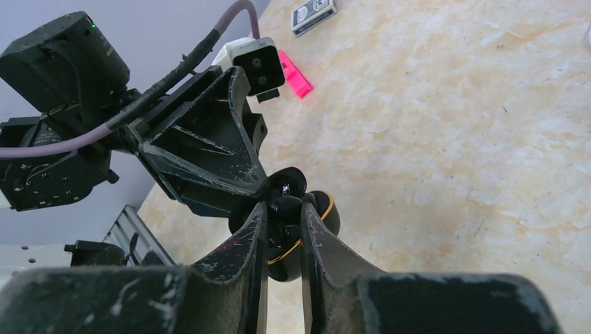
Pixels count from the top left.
Is the point at (432, 95) or the point at (208, 315) the nearer one? The point at (208, 315).
Checking: how far is the point at (424, 163) from my camera right now? 0.321m.
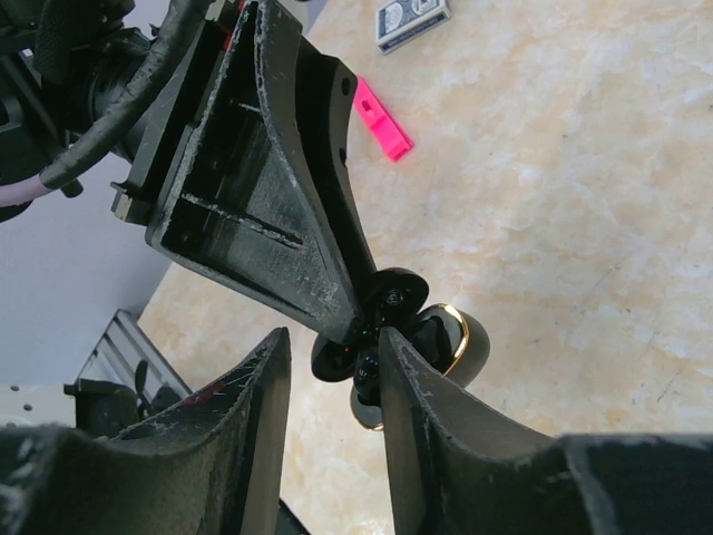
Is the point at (353, 21) or the point at (426, 126) the nearer one? The point at (426, 126).
Checking: how far is the point at (614, 371) from my camera right now? 0.320m.
